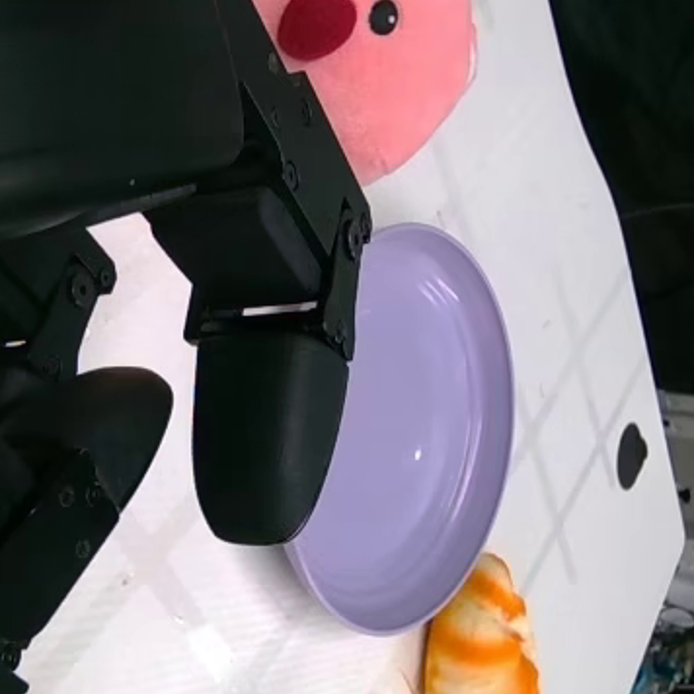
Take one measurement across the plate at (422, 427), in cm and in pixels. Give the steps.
Physical size: about 20.5 cm
Edges: (365, 633), (465, 250)
Size in the image = sqrt((465 - 365)^2 + (633 - 250)^2) = 396 px
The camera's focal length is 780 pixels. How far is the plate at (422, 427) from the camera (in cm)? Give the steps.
Depth = focal length * physical size / size in the image = 780 * 20.5 / 396 = 40.4 cm
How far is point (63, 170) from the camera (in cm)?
7.1
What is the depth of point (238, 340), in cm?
13.4
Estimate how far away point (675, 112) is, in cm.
79.1
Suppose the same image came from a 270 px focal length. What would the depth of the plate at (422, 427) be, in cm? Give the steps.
Depth = focal length * physical size / size in the image = 270 * 20.5 / 396 = 14.0 cm
